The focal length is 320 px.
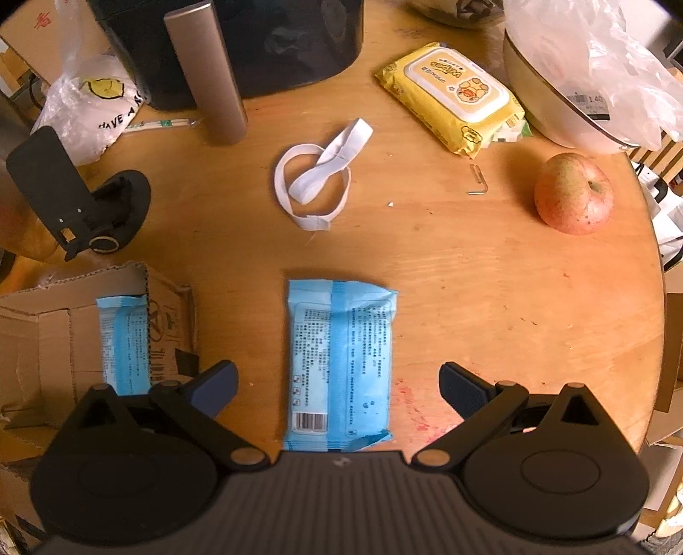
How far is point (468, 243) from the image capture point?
0.810ft

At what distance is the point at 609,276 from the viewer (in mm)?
243

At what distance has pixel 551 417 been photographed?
0.06 metres

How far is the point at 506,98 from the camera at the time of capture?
217mm

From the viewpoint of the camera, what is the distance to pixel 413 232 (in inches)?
9.78

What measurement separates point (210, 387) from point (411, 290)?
0.579 feet

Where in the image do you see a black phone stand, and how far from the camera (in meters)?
(77,200), 0.176 meters

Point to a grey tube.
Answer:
(209, 72)

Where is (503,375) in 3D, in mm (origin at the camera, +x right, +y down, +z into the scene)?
(134, 71, 227)

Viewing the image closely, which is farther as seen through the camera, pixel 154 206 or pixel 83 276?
pixel 154 206

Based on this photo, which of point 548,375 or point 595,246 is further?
point 595,246

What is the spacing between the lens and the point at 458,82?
22.8cm

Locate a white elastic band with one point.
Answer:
(318,184)

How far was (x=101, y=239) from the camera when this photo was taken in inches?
8.01

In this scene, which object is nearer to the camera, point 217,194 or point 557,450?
point 557,450

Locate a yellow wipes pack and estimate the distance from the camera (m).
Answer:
[453, 96], 0.229 m

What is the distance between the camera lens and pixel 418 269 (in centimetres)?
24.3

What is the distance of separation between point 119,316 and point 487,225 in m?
0.32

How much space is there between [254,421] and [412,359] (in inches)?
5.08

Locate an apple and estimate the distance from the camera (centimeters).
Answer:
(572, 194), 19.3 centimeters

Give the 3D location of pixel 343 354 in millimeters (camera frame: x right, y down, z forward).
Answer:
(3, 46, 215)

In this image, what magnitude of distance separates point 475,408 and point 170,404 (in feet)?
0.31
